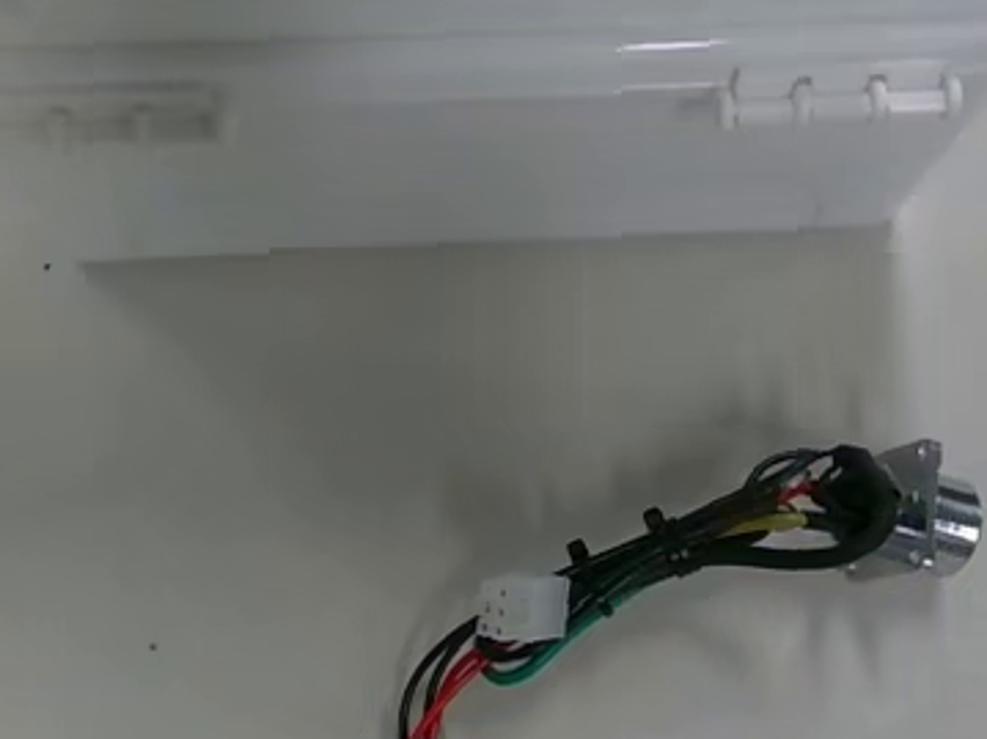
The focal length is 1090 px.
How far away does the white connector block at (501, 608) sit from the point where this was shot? The white connector block at (501, 608) sits about 24.0 cm away.
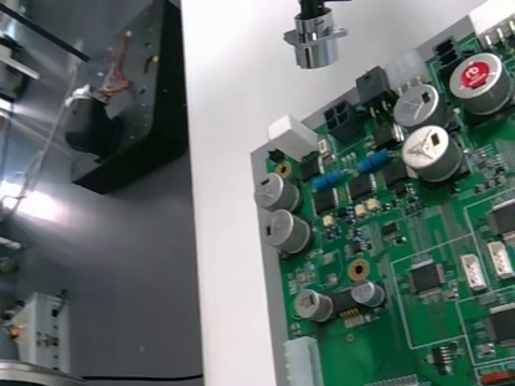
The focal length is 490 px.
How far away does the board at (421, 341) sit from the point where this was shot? The board at (421, 341) sits about 18.1 cm away.
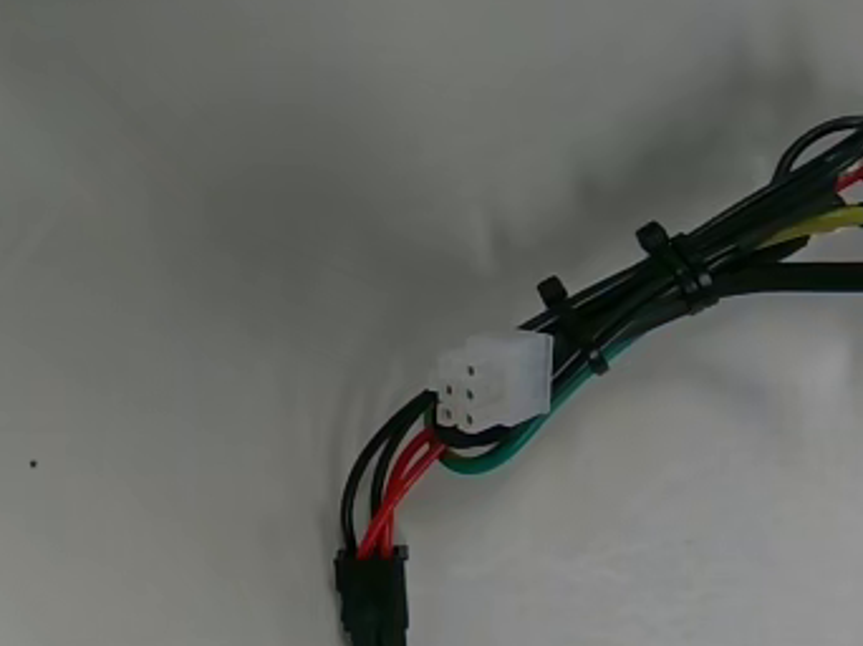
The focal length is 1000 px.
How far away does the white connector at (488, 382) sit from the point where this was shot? The white connector at (488, 382) sits about 16.2 cm away.
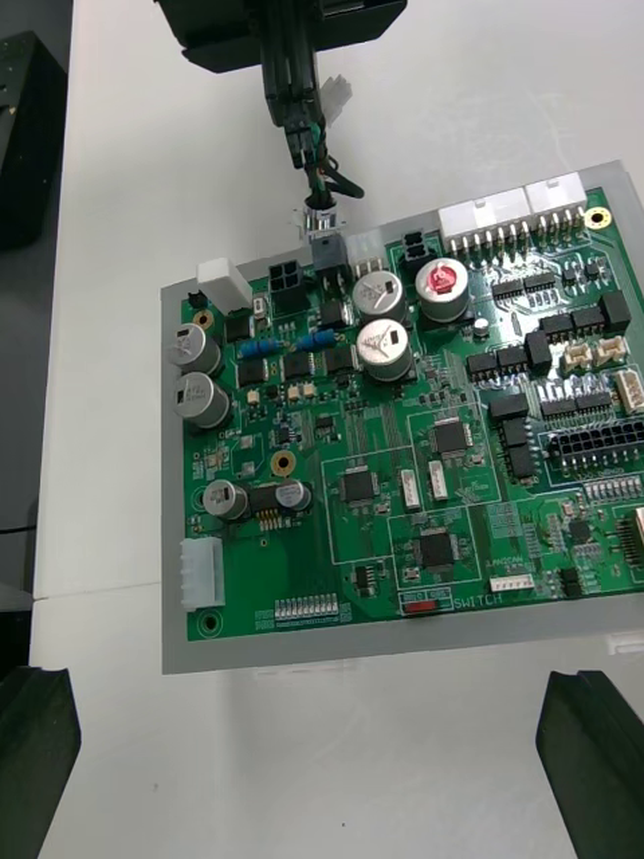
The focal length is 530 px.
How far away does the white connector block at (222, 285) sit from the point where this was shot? The white connector block at (222, 285) sits about 20.0 cm away.
